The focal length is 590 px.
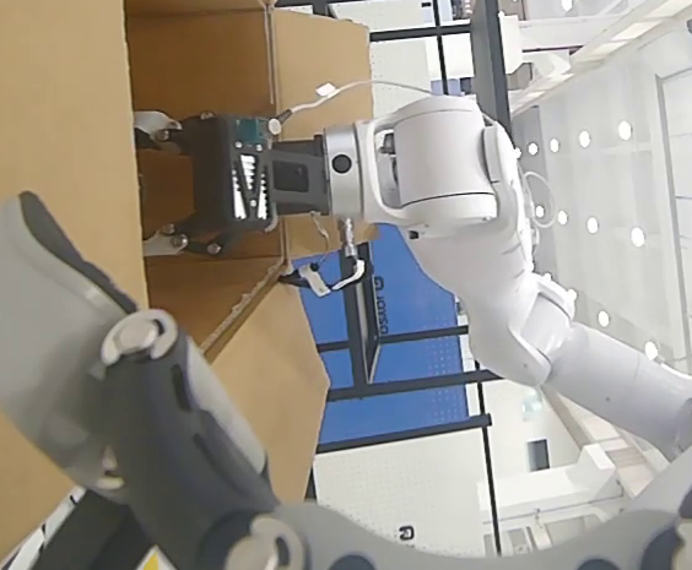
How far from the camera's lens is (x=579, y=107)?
601.7 centimetres

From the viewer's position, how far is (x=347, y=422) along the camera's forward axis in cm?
350.4

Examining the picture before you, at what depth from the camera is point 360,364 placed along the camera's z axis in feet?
4.086

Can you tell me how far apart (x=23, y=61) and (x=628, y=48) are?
20.855 ft

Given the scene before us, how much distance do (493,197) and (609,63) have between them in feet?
20.260

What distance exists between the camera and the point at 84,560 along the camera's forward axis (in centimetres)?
9.5

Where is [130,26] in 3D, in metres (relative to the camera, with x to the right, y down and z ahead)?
(-0.188, -0.223, 0.521)

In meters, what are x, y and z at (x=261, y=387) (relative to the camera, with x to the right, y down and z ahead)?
(-0.048, 0.060, 0.385)

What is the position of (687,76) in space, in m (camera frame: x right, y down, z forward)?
(3.144, -1.889, 4.755)

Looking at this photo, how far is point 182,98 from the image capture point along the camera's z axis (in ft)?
1.744

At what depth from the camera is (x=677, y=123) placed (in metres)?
4.938

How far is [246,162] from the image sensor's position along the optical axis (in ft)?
1.159

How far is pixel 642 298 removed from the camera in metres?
5.692

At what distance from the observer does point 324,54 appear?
21.87 inches
